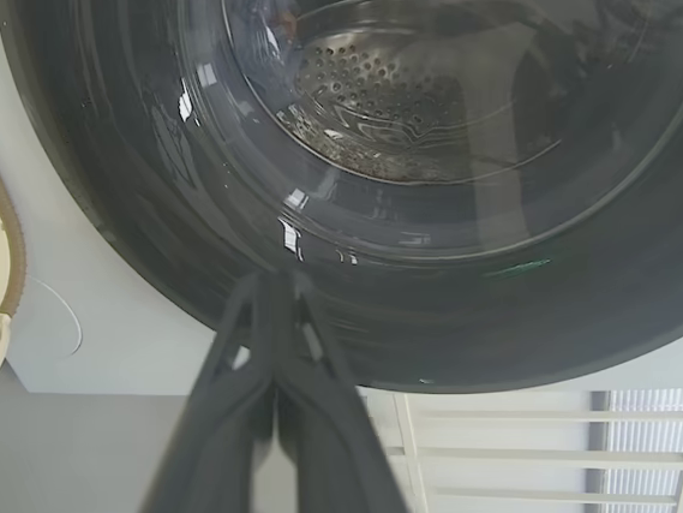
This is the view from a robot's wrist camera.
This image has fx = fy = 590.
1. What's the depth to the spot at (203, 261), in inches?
Around 15.4 inches.
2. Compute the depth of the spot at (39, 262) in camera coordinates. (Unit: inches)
Depth: 18.2 inches.
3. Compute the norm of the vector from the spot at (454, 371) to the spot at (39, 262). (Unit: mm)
My estimate is 331 millimeters.
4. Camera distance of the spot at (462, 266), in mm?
398 millimeters.
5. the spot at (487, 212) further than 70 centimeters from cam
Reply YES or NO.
NO
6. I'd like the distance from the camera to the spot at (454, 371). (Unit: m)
0.418 meters from the camera.
